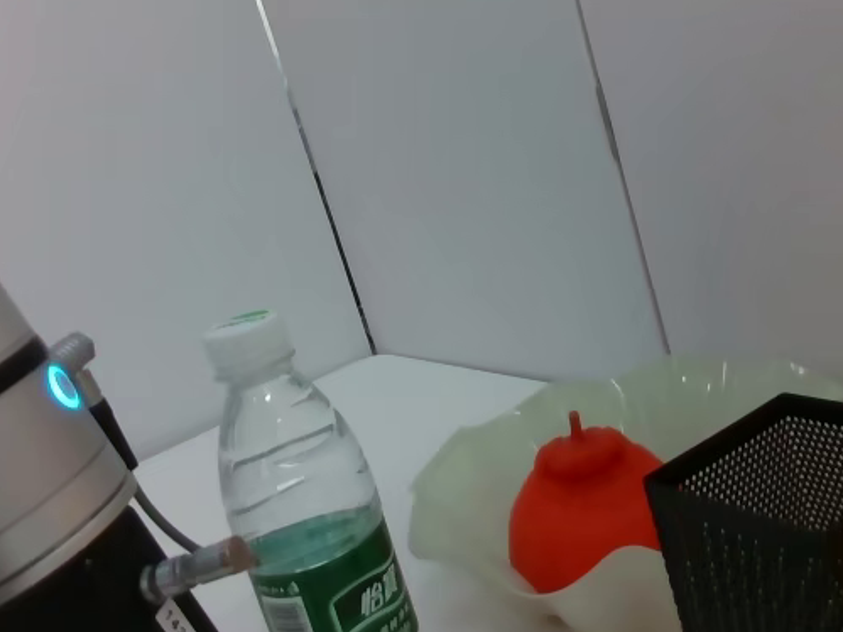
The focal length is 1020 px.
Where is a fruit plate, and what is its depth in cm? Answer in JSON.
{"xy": [467, 463], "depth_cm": 54.1}
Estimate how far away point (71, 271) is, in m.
0.849
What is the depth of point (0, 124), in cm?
81.4
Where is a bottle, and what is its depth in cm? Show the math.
Pixel: (306, 533)
Endpoints: (228, 523), (373, 478)
Span in the image = √((373 - 228)² + (523 - 478)²) = 152 px
Actual span ≈ 6.0 cm
Depth = focal length · actual span / span in the image = 1020 · 6.0 / 152 = 40.3 cm
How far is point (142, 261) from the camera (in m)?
0.879
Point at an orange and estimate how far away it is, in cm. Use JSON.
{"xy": [576, 509], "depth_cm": 45.1}
